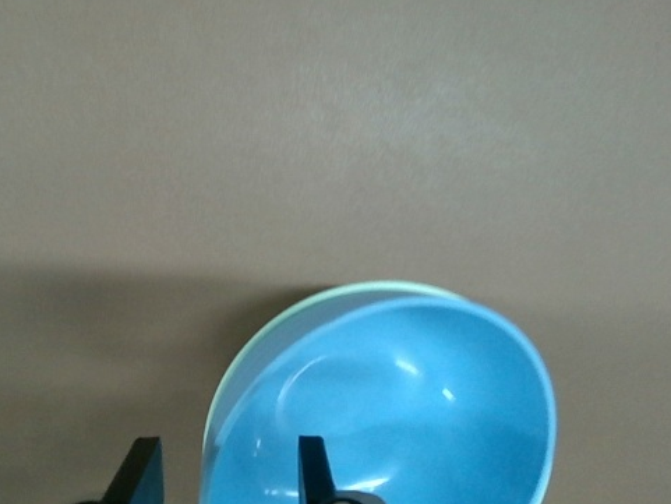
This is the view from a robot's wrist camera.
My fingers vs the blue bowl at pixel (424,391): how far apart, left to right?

right 8.1 cm

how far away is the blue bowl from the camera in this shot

23.6 cm

